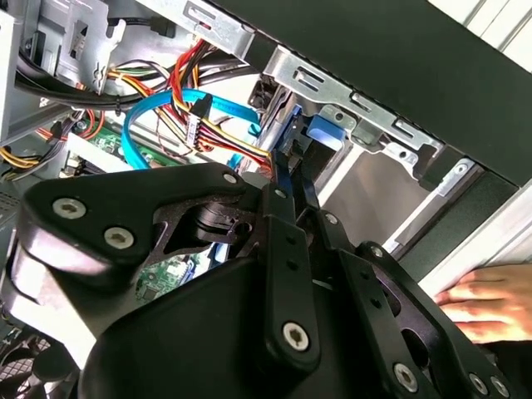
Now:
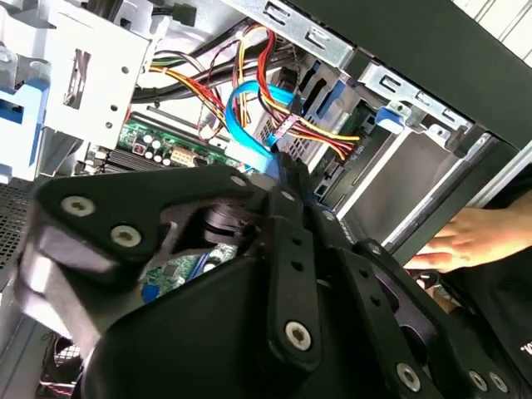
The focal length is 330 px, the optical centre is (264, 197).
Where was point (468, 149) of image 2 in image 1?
[441, 179]
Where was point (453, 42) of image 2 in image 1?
[386, 23]
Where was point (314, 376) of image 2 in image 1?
on the gripper
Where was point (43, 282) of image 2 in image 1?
on the gripper
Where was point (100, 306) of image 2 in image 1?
on the gripper
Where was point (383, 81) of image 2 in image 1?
[298, 76]
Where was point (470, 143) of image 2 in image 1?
[443, 171]
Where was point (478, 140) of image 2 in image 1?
[454, 167]
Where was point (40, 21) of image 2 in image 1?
out of view
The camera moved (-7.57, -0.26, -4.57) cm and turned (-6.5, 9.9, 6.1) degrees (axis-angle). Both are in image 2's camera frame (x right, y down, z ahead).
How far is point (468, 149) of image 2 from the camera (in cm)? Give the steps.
In image 1: (441, 179)
Lens distortion: small
Corrected for the turn = (441, 179) rotated by (6.5, -9.9, -6.1) degrees = (371, 129)
Parallax in x = 371 - 468 = -97 px
Pixels from centre = 371 - 264 = 107 px
Depth = (focal length · move right - pixels from centre · move ahead) / parallax = (330 · (-7.57) - 107 · (-4.57)) / (-97) = (-2498.1 - (-488.99)) / (-97) = -2009.11 / (-97) = 20.7 cm
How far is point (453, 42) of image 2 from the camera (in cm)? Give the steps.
In image 1: (386, 23)
Lens distortion: small
Corrected for the turn = (386, 23) rotated by (6.5, -9.9, -6.1) degrees = (309, -29)
Parallax in x = 309 - 453 = -144 px
Pixels from centre = 309 - 264 = 45 px
Depth = (focal length · move right - pixels from centre · move ahead) / parallax = (330 · (-7.57) - 45 · (-4.57)) / (-144) = (-2498.1 - (-205.65)) / (-144) = -2292.45 / (-144) = 15.9 cm
